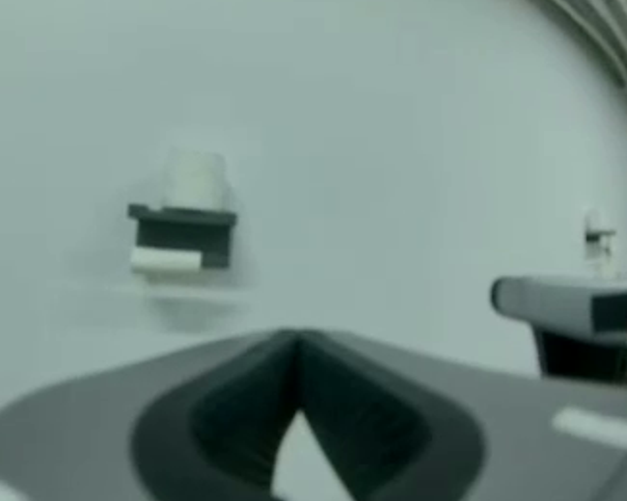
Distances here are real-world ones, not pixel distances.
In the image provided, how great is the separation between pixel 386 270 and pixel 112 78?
2.337 ft

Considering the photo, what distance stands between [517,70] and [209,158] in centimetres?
133.2

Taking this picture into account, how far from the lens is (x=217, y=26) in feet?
1.651

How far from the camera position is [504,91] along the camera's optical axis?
89.3cm

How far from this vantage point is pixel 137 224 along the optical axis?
0.458m

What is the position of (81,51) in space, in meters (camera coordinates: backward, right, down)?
(-0.397, -0.477, -0.385)

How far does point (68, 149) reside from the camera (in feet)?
1.338

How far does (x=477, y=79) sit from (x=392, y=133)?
19.80 inches

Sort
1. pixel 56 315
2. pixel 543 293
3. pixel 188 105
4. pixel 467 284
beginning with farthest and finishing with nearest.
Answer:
pixel 467 284, pixel 188 105, pixel 56 315, pixel 543 293

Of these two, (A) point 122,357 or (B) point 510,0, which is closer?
(A) point 122,357

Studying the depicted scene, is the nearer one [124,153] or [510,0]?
[124,153]

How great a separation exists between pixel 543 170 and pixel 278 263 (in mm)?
1106

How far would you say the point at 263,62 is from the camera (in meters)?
0.547

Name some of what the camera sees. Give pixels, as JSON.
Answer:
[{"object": "holder", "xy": [184, 228]}]

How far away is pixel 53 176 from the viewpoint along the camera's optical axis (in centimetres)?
40.0

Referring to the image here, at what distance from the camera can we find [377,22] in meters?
0.669

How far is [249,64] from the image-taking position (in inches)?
21.08

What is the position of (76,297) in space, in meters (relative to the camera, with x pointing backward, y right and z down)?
(-0.424, -0.405, 0.101)
